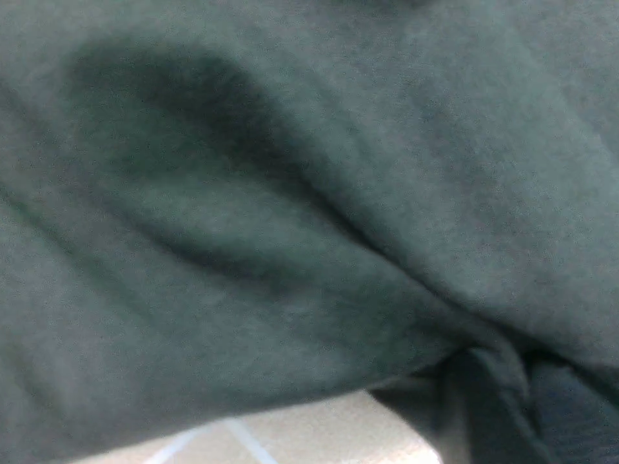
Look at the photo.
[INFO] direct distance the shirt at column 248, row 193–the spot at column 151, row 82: 2.8 cm
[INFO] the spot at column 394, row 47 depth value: 11.1 cm
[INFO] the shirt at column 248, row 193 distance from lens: 11.5 cm
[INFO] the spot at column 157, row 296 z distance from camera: 11.7 cm
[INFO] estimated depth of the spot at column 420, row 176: 11.3 cm
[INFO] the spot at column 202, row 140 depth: 11.4 cm
